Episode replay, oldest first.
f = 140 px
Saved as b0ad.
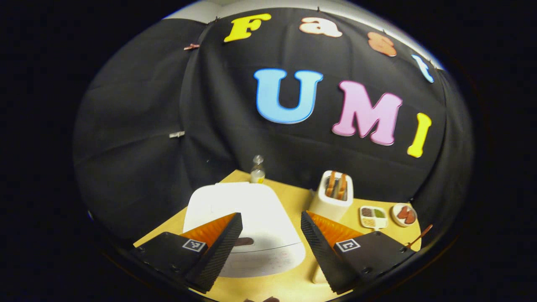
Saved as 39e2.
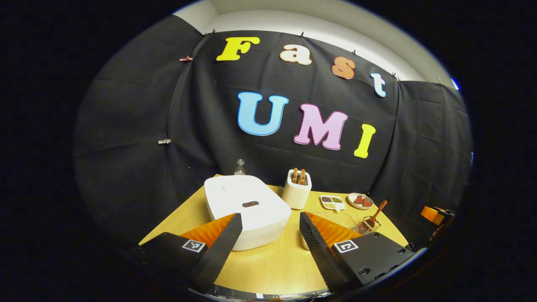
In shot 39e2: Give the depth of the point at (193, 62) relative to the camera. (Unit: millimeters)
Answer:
661
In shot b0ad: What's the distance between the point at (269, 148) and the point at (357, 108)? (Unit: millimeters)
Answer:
476
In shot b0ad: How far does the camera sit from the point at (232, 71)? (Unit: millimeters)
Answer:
560
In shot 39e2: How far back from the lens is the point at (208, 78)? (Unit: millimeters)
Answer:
715
